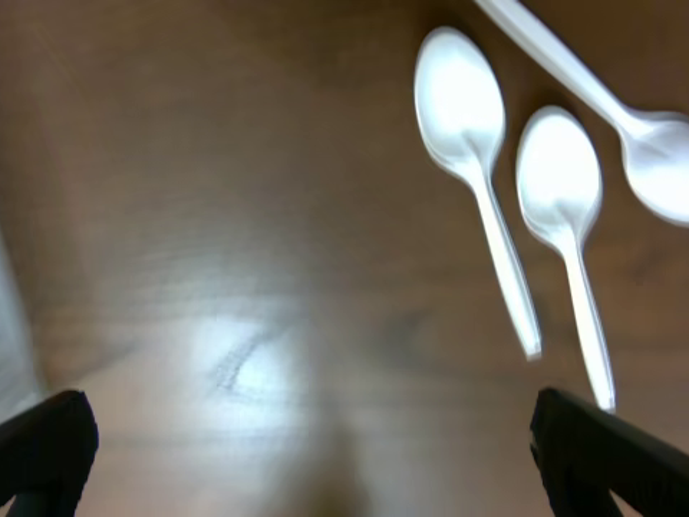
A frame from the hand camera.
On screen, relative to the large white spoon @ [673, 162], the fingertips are lower.
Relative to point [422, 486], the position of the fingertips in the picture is higher.
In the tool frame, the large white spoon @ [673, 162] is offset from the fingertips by 17.2 centimeters to the right, 2.1 centimeters up and 14.4 centimeters forward.
